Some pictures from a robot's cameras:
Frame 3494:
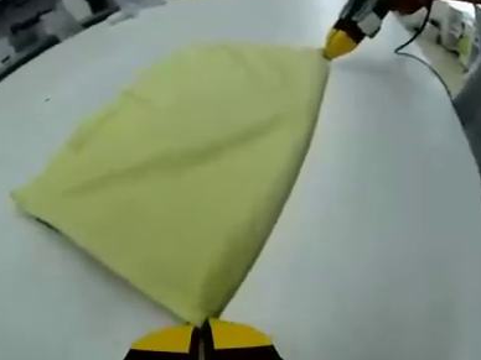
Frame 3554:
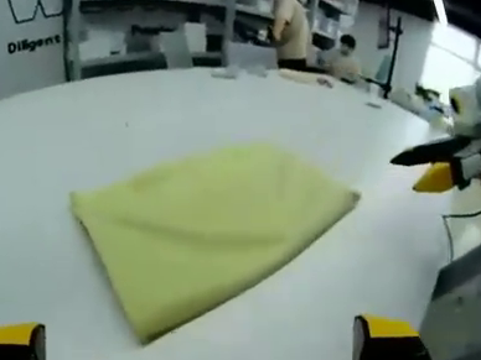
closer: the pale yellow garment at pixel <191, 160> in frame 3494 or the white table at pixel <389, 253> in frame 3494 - The white table.
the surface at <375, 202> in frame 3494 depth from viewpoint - 16.6 centimeters.
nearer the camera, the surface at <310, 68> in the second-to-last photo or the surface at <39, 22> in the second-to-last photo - The surface at <310, 68> in the second-to-last photo.
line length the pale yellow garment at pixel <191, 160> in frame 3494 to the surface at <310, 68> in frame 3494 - 21.1 centimeters.
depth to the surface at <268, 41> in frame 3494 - 40.1 centimeters.
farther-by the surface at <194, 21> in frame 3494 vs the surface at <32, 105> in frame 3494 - 23.1 centimeters.
